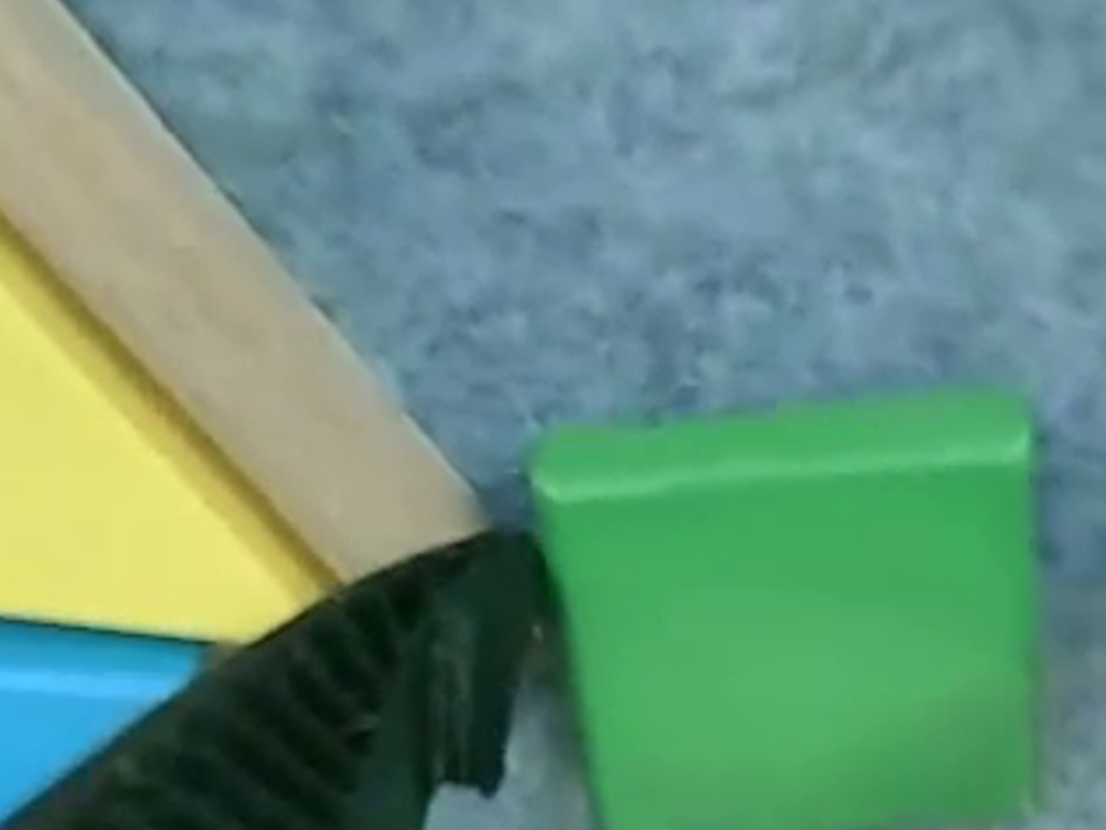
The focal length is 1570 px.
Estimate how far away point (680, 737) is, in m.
0.121
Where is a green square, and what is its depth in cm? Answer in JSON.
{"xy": [803, 614], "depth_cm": 11.6}
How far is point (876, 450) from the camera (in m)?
0.111
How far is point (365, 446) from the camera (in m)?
0.115
